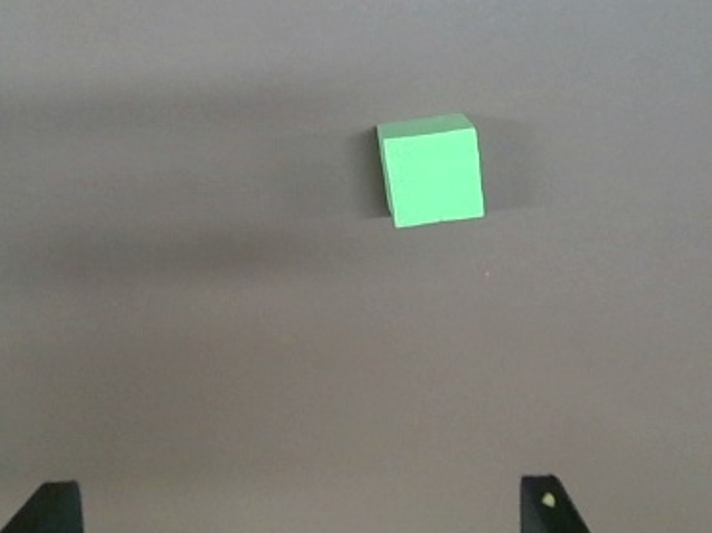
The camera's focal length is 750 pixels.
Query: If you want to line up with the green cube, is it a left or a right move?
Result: right
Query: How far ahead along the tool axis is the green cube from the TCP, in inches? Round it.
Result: 13
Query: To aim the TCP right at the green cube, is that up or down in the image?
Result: up
